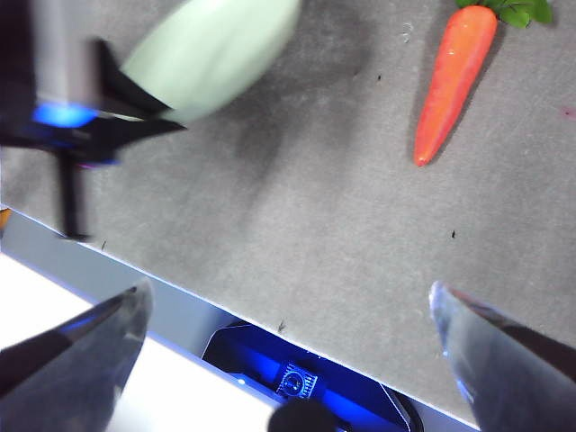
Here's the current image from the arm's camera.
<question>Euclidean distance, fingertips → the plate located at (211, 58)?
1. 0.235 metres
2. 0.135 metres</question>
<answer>1</answer>
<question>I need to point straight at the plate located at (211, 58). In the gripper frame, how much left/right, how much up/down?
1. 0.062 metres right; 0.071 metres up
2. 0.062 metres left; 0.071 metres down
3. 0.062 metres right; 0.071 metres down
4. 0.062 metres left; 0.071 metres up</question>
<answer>4</answer>
